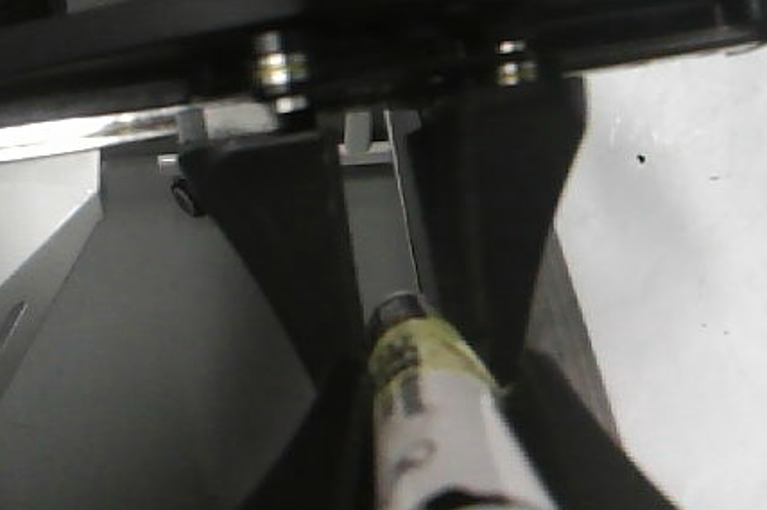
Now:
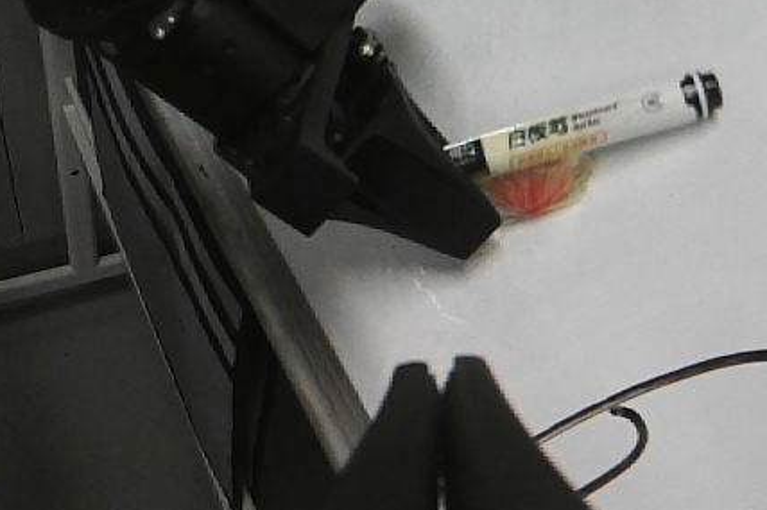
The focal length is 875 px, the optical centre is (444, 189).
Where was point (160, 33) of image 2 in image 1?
moved
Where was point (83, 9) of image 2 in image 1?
moved
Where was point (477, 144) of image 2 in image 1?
moved
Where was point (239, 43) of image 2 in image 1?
moved
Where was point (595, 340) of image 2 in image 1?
out of view
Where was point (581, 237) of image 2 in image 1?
out of view
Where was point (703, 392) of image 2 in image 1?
out of view
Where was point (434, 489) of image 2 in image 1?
on the gripper
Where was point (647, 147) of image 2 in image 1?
out of view
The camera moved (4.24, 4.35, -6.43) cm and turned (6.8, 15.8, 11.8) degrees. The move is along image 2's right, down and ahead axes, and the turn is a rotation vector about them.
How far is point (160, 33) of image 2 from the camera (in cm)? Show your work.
Match in image 1: it moved, so can't triangulate
Estimated depth ≈ 24.7 cm
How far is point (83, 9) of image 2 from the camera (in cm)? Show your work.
Match in image 1: it moved, so can't triangulate
Estimated depth ≈ 24.7 cm
